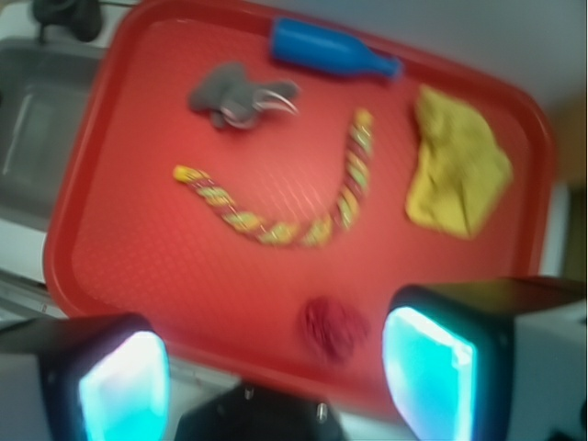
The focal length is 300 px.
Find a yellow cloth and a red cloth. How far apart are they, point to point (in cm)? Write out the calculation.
Yellow cloth: at (464, 172), depth ≈ 23.0 cm
Red cloth: at (333, 326), depth ≈ 21.0 cm
Offset across the image ≈ 15.4 cm
Depth offset = 23.0 - 21.0 = 2.0 cm
Distance = √(offset across the image² + depth offset²) = √(15.4² + 2.0²) = 15.5 cm
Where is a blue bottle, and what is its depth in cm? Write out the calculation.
Location: (329, 50)
Opposite edges: (271, 35), (401, 70)
Apparent span = √((401 - 271)² + (70 - 35)²) = 135 px
Actual span ≈ 10.6 cm
Distance = focal length · actual span / apparent span = 300 · 10.6 / 135 = 23.6 cm
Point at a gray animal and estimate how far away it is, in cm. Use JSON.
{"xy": [235, 100], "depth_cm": 21.2}
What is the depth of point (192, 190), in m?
0.246
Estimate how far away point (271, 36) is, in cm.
25.5
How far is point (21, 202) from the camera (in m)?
0.266
